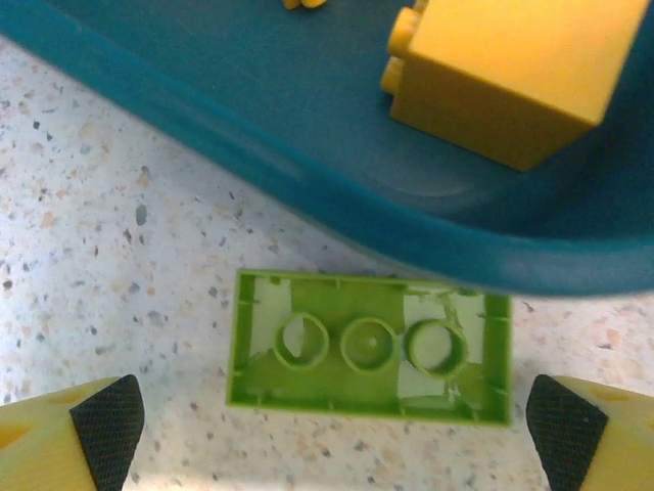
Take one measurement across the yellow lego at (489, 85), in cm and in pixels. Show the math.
Actual size ≈ 4.9 cm
Opposite edges: (382, 85), (615, 85)
Apparent size = 615 − 382 = 233 px
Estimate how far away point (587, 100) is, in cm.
7.3
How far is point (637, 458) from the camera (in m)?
0.062
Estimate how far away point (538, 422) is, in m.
0.089
